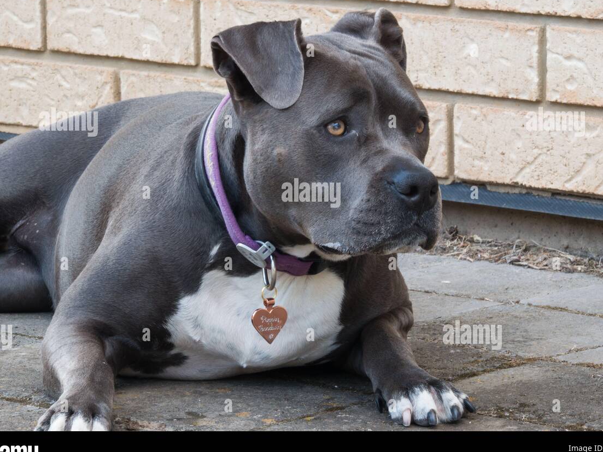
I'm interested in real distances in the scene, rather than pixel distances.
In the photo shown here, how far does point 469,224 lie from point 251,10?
1.85 m

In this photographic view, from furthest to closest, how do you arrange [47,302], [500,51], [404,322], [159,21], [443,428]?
[159,21], [500,51], [47,302], [404,322], [443,428]

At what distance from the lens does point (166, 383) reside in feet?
13.1

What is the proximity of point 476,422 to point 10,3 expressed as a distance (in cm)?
554

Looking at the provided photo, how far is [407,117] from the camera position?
3757 millimetres

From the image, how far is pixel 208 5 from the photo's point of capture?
23.2 feet

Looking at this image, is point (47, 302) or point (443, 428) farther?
point (47, 302)

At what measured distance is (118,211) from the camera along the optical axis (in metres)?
4.23

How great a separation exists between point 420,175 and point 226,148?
726 millimetres

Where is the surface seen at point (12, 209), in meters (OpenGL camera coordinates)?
(-1.31, 0.07, -5.21)

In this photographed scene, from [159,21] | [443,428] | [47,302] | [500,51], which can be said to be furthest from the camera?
[159,21]

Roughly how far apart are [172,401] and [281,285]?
0.53 metres

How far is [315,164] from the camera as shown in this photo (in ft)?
11.8

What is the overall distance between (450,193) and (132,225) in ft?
9.47

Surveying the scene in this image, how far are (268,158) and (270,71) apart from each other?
282mm

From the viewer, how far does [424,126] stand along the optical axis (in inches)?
153

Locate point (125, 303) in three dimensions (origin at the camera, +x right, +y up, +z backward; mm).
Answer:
(-596, -261, -3870)

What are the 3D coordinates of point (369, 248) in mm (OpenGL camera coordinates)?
(212, -70, -3561)

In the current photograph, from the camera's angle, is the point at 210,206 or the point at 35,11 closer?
the point at 210,206

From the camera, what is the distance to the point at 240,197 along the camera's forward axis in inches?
151

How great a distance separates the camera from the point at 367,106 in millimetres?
3656

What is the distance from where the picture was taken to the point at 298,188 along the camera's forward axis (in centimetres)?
364
